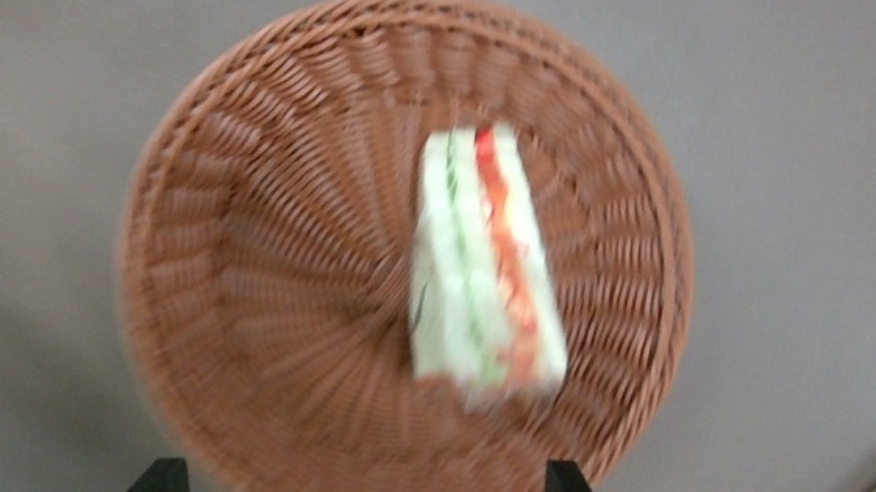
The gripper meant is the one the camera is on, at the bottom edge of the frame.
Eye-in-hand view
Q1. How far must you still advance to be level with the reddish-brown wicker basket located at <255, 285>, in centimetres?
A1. Estimated 19.5 centimetres.

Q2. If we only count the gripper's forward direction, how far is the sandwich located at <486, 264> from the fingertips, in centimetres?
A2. Approximately 10.2 centimetres.

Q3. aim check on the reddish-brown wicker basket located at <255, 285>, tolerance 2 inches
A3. no

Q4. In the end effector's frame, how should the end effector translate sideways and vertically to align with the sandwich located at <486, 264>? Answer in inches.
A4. Move 1.7 inches right and 1.6 inches up.

